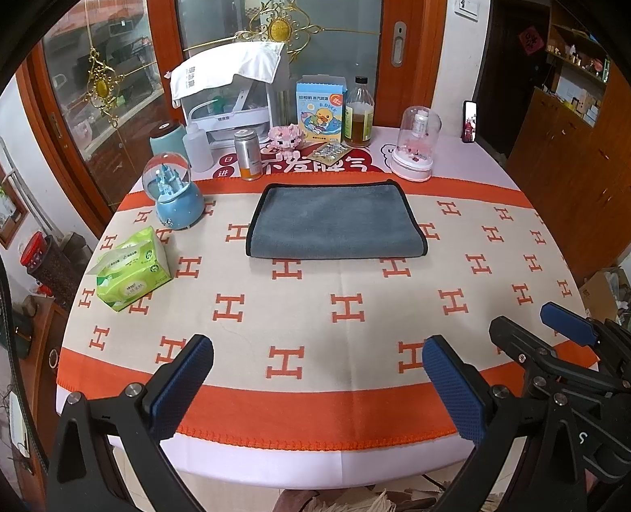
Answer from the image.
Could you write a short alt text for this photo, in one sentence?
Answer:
Black robot grippers reach toward a table with an orange-bordered, H-patterned cloth, a grey cloth, a snow globe and a green tissue pack.
Report the depth value at the tablecloth seen at (317, 316). Measure in centimetres. No need to be exact. Return JSON.
Answer:
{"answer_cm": 34}
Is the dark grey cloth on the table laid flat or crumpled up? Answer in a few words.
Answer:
Laid flat
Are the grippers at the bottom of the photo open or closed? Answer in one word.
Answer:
Open
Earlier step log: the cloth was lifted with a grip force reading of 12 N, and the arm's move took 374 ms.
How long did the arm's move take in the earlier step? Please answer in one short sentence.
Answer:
The arm's move took 374 ms.
